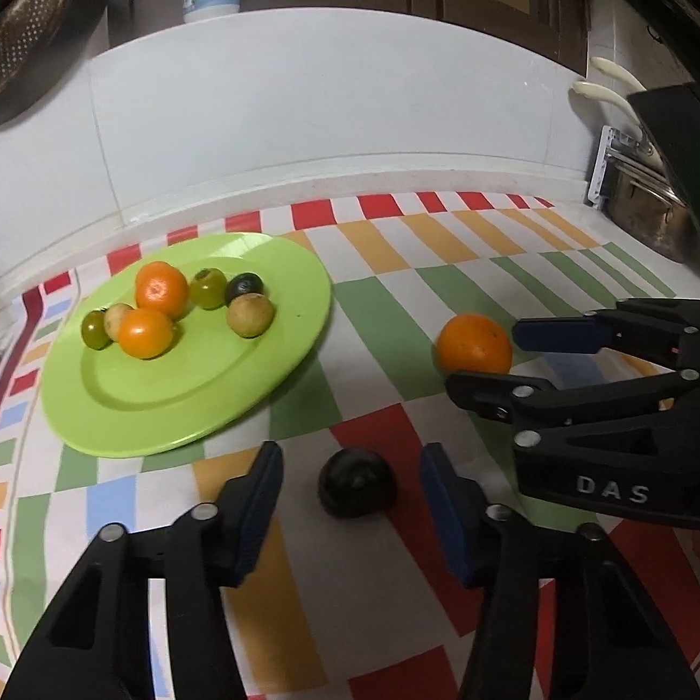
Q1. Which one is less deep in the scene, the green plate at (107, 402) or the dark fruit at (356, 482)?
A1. the dark fruit

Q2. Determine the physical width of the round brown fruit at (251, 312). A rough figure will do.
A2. about 3 centimetres

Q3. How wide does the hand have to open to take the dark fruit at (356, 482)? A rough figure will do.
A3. about 3 centimetres

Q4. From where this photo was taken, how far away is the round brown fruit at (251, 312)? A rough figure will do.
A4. about 18 centimetres

